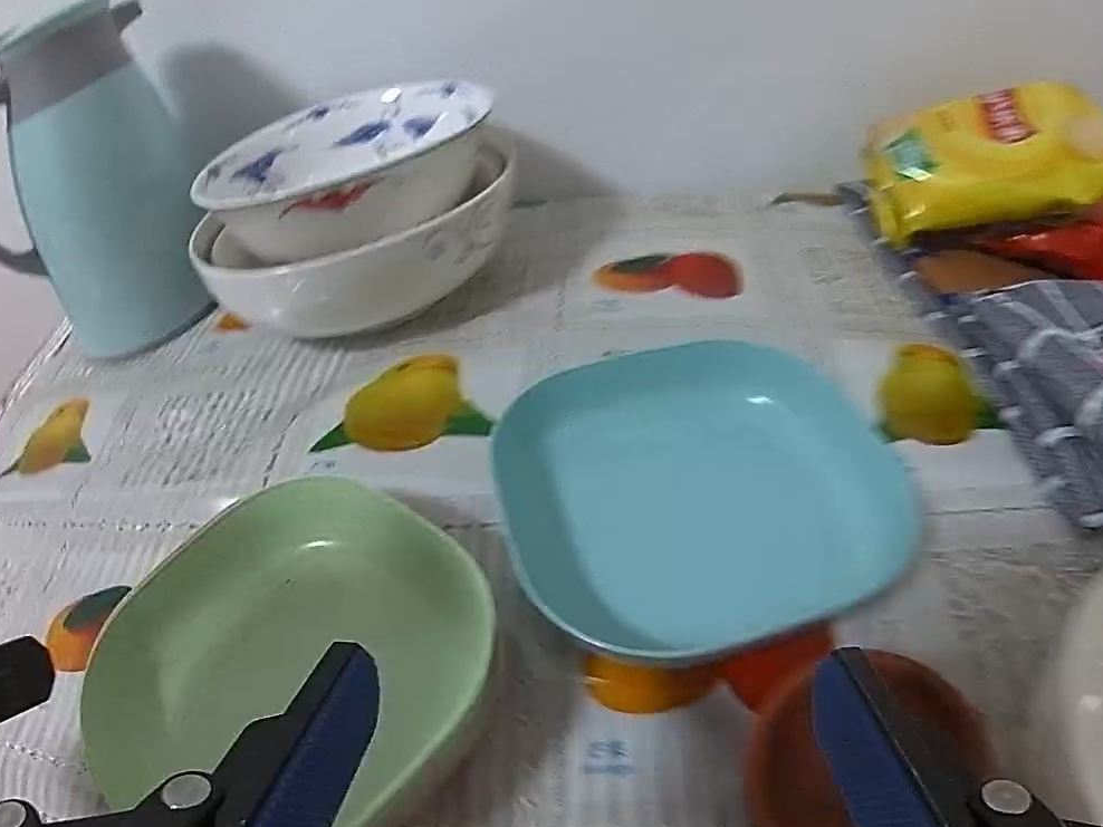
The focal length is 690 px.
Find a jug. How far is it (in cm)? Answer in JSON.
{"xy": [102, 169], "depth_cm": 30.1}
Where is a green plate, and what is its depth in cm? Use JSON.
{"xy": [300, 567], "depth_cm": 24.3}
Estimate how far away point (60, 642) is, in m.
0.228
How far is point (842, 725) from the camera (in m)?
0.095
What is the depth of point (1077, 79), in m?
0.386
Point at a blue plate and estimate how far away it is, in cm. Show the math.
Location: (697, 501)
Edges: (510, 549), (887, 444)
Span in the image = sqrt((887 - 510)^2 + (549 - 444)^2) = 391 px
True span: about 14.3 cm
Depth = focal length * true span / span in the image = 690 * 14.3 / 391 = 25.2 cm
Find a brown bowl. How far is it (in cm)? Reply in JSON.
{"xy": [790, 794], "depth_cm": 16.9}
